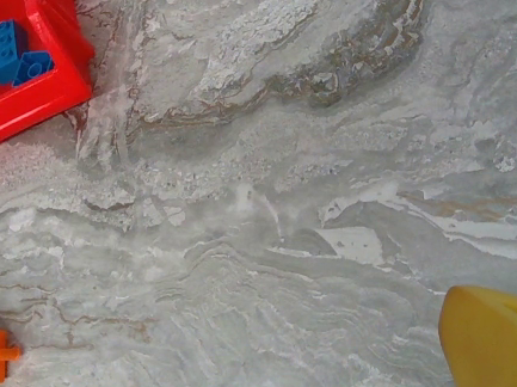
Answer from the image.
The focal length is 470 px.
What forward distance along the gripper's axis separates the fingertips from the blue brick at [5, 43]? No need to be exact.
~0.31 m.
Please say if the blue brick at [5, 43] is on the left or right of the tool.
Left.
